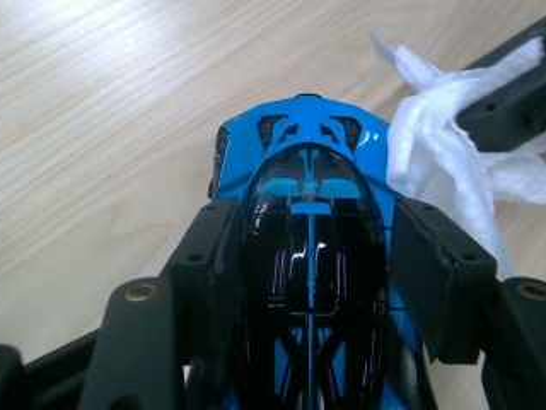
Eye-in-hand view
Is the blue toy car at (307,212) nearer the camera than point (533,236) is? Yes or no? yes
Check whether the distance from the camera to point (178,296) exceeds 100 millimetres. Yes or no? no
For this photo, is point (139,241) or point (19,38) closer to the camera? It's point (139,241).
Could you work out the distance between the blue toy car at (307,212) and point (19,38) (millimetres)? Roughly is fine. Just about 190 millimetres.
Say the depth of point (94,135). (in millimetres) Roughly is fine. Point (94,135) sits about 164 millimetres away.
